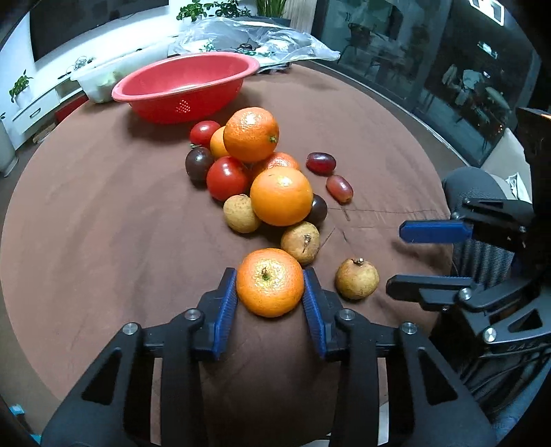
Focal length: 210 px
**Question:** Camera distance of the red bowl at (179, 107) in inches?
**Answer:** 7.3 in

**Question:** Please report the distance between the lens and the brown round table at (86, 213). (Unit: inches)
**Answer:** 5.5 in

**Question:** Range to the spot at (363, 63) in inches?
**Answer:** 70.4 in

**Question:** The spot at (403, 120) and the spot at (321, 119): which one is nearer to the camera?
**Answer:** the spot at (321, 119)

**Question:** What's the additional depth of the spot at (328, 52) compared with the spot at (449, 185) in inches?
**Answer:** 2.9 in

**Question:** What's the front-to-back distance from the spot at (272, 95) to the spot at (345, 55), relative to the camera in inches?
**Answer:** 63.8 in

